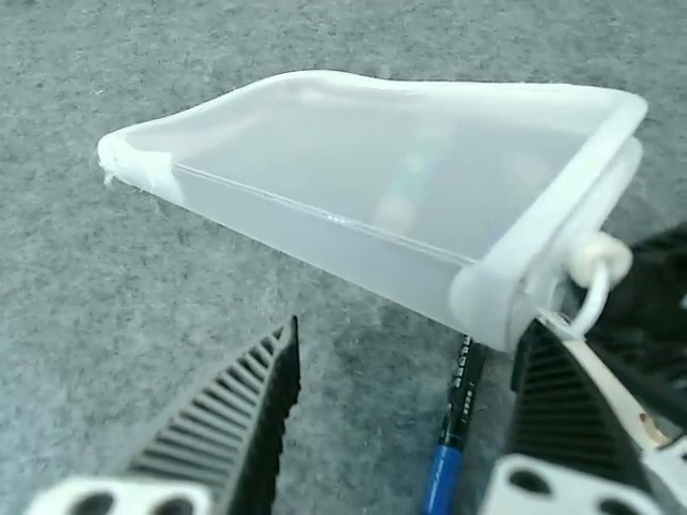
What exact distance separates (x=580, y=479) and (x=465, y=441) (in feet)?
0.41

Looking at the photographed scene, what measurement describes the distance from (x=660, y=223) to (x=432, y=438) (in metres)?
0.16

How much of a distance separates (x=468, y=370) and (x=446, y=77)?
19.4cm

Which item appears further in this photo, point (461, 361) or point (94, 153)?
point (94, 153)

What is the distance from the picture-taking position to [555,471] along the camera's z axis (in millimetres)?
75

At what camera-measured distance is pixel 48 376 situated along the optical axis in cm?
22.5

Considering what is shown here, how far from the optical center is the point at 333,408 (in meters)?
0.20

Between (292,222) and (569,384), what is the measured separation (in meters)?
0.10

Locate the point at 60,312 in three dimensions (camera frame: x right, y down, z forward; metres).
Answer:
(-0.141, 0.027, 0.242)

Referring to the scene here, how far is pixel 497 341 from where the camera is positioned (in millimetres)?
124

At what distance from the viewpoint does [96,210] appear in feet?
0.89

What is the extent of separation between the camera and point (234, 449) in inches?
3.29

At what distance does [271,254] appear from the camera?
9.71 inches

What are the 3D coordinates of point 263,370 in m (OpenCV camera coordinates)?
(-0.018, 0.024, 0.105)

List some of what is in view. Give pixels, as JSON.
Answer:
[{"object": "white ring", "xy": [596, 282]}]

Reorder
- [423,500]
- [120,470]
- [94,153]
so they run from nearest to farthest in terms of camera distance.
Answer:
1. [120,470]
2. [423,500]
3. [94,153]

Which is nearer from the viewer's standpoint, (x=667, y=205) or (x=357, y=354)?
(x=357, y=354)

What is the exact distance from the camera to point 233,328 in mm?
228
